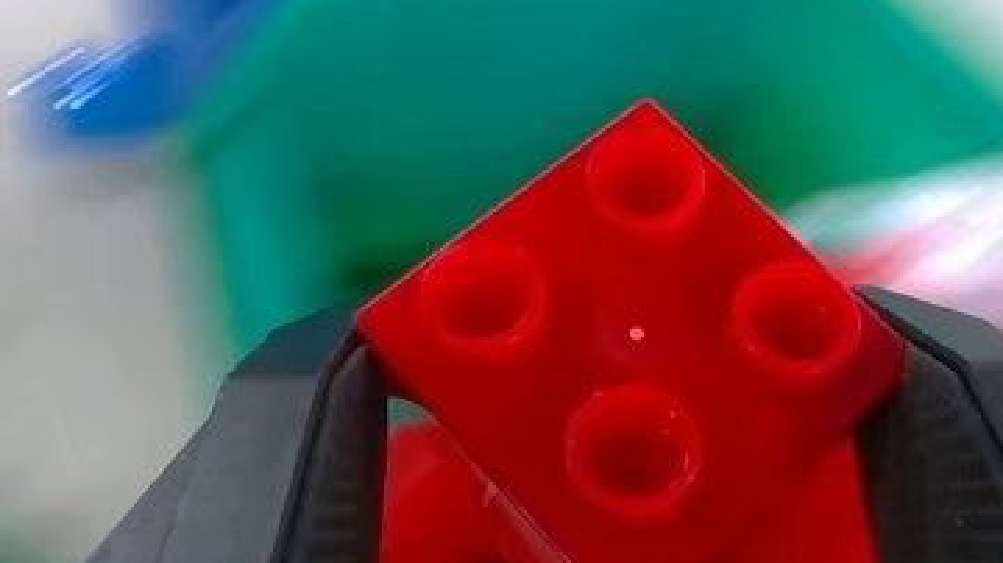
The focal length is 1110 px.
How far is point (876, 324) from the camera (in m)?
0.085
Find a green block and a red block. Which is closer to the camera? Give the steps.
Green block: pixel (873, 87), depth ≈ 27.2 cm
Red block: pixel (644, 363), depth ≈ 8.4 cm
Comparison: 8.4 < 27.2
Closer to the camera: red block
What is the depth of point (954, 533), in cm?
7.3
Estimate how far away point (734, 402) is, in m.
0.083
